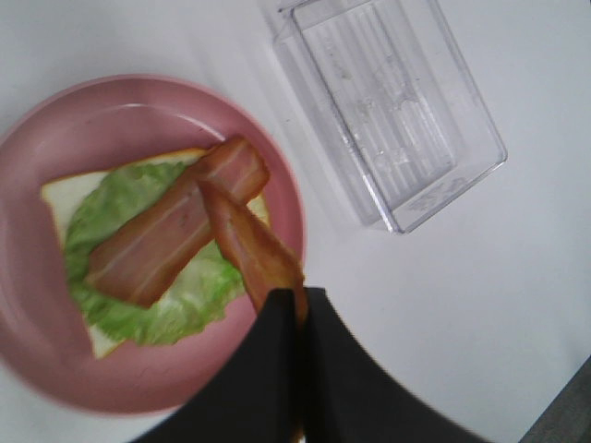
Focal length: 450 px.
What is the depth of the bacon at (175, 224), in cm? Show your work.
Actual span ≈ 13.5 cm
Edges: (107, 293), (253, 147)
Span in the image = √((253 − 107)² + (293 − 147)²) = 206 px
Distance from the camera = focal length × actual span ÷ span in the image = 450 × 13.5 ÷ 206 = 29.5 cm
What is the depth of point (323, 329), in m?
0.093
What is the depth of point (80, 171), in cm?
29.7
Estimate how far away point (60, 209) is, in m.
0.272
